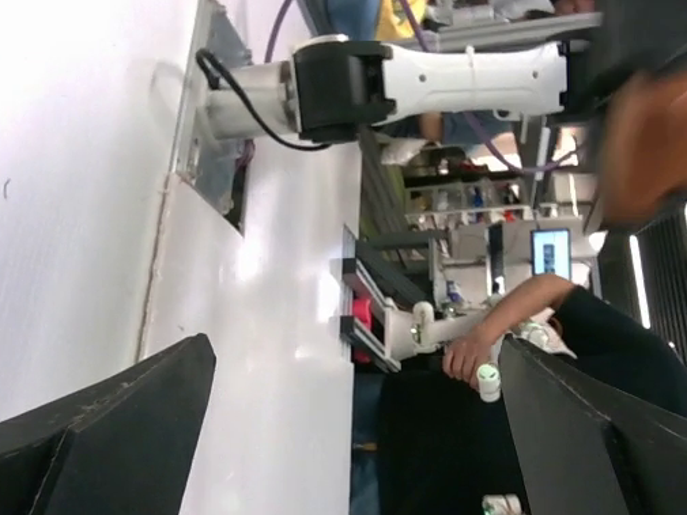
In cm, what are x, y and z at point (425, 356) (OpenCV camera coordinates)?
(19.3, 23.5, 124.2)

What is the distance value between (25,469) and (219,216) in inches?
18.16

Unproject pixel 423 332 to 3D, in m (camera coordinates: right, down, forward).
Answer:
(0.183, 0.171, 1.201)

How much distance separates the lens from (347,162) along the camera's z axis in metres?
1.029

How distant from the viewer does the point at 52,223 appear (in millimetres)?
328

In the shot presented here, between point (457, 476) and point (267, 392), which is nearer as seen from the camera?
point (267, 392)

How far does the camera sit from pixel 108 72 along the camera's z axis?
0.386 meters

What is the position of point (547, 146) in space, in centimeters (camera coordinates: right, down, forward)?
(24.4, -13.3, 62.6)

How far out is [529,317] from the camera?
98.8 cm

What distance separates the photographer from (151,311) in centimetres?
40.9

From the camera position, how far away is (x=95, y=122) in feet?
1.213

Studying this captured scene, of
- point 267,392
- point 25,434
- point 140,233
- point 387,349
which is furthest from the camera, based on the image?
point 387,349

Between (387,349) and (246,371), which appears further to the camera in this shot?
(387,349)

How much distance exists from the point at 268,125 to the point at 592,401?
0.447 metres

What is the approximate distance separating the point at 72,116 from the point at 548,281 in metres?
0.889

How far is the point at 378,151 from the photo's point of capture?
1419 mm

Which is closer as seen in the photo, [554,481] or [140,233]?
[554,481]

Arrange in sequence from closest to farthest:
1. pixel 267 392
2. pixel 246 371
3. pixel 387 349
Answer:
pixel 246 371 < pixel 267 392 < pixel 387 349

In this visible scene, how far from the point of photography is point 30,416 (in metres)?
0.091

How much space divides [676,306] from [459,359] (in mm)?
3919

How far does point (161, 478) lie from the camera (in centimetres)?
11.5

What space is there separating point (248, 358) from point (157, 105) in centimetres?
26.3

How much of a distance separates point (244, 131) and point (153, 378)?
42.4 cm
